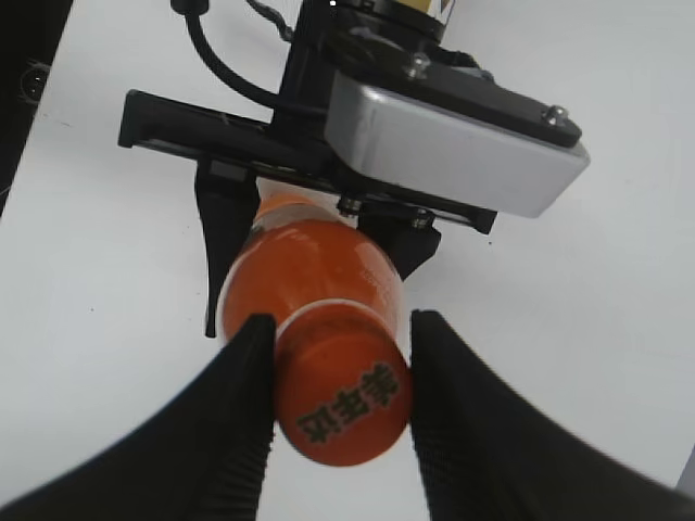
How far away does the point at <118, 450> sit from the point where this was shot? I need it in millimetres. 70 millimetres or so.
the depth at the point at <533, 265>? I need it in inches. Depth: 15.1 inches.
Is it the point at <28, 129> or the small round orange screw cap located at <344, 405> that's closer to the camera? The small round orange screw cap located at <344, 405> is closest.
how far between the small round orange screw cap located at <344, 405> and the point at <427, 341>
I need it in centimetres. I'd say 2.0 centimetres.
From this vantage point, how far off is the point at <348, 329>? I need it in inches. Approximately 4.1 inches.
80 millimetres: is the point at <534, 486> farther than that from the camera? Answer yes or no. No.
